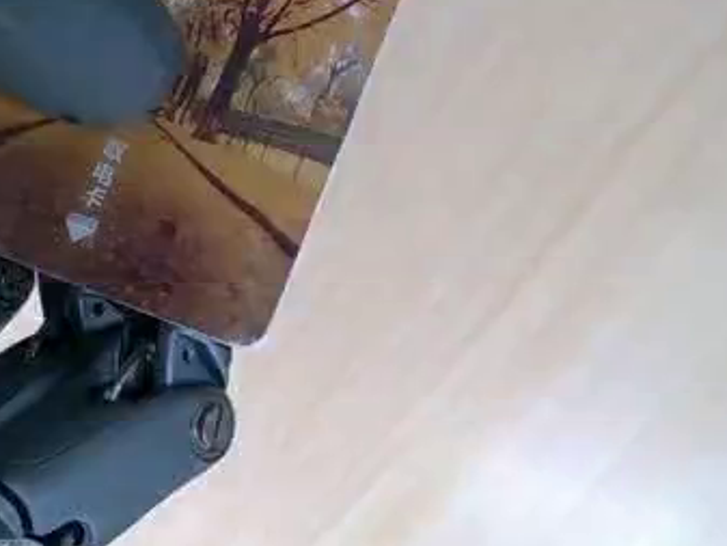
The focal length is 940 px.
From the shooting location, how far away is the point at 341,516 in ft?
1.00

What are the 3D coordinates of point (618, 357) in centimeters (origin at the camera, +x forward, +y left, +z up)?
(32.2, -7.8, -2.6)

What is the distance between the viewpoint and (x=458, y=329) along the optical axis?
28.5 centimetres

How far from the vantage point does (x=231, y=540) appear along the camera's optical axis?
0.29 meters

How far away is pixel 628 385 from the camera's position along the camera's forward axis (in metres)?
0.33

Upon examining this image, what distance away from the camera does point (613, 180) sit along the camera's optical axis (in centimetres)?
28.2

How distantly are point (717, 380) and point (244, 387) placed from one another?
175 millimetres

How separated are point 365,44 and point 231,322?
0.132 feet

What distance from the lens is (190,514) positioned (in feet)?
0.91

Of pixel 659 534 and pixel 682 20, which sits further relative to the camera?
pixel 659 534

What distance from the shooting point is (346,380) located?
0.28m

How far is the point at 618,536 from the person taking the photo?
373 millimetres

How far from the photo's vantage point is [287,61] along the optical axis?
12.3 cm

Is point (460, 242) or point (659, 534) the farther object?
point (659, 534)

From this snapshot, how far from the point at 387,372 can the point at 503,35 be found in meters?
0.10

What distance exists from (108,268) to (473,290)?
0.17m

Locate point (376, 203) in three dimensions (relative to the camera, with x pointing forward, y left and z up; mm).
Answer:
(249, -2, 18)

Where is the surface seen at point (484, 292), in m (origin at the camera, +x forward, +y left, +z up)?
(0.282, -0.033, -0.005)

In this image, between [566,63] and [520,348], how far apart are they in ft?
0.29
